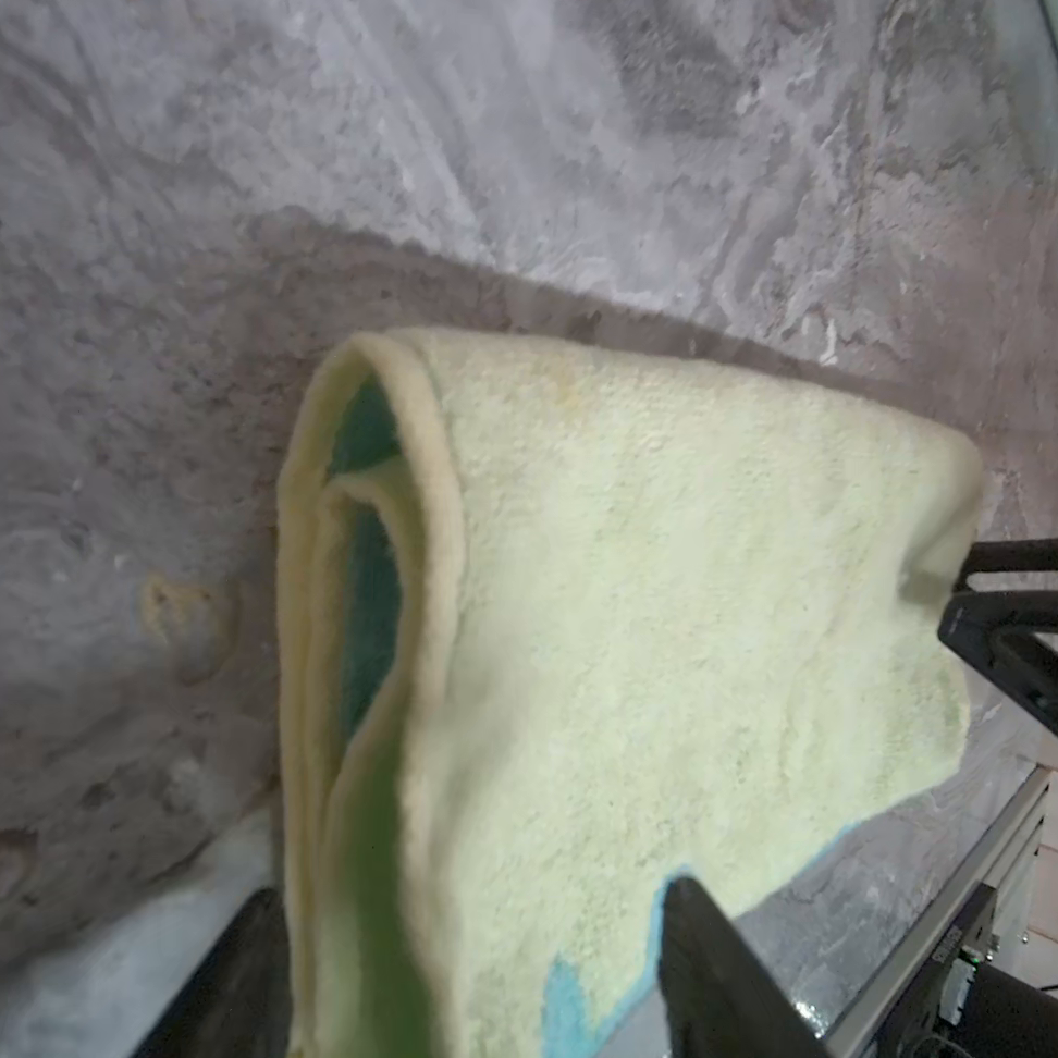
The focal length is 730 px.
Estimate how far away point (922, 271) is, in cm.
26.8
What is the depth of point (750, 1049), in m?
0.066
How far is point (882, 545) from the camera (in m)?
0.225
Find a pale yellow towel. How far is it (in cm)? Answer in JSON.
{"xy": [615, 565], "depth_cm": 13.6}
